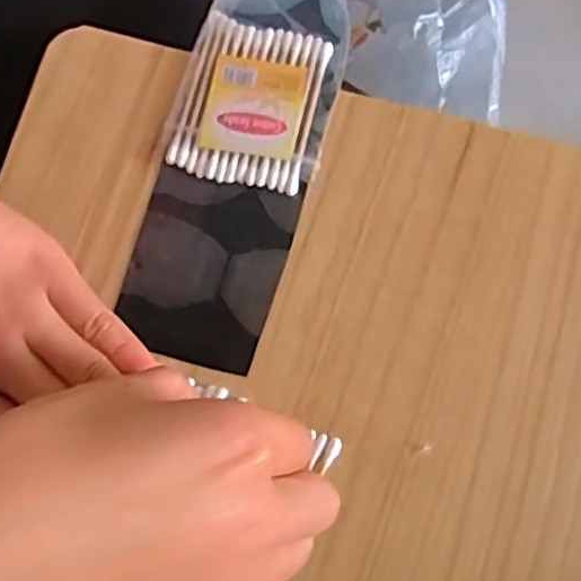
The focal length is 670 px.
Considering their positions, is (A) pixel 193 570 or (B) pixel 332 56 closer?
(A) pixel 193 570

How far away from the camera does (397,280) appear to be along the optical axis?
274 millimetres

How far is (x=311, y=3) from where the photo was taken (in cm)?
31.1

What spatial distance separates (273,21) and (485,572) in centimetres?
24.6

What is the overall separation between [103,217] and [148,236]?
0.82 inches

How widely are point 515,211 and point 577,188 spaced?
0.093 feet

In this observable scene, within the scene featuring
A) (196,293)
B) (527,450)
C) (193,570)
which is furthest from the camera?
(196,293)

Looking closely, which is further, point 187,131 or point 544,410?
point 187,131

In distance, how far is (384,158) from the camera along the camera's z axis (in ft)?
0.940

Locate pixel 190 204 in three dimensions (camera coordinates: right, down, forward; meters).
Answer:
(-0.041, -0.035, 0.290)

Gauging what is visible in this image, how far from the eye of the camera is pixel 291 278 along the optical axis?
0.918ft

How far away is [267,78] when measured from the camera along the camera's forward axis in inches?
11.63

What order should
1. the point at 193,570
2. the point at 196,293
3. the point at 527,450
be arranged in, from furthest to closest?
the point at 196,293, the point at 527,450, the point at 193,570

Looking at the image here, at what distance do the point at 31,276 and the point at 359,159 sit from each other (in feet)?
0.453

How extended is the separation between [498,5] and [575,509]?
26.94 inches

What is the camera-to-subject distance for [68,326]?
0.864ft

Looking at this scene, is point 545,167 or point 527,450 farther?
point 545,167

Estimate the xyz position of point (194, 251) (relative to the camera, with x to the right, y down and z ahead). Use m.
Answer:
(-0.039, -0.016, 0.284)

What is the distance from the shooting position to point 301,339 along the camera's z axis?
27.3 centimetres

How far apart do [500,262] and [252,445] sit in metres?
0.140

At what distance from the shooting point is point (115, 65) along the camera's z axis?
30.9 centimetres

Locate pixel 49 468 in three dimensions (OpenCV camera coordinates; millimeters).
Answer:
(-58, 44, 168)

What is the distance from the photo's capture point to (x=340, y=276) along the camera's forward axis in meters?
0.277
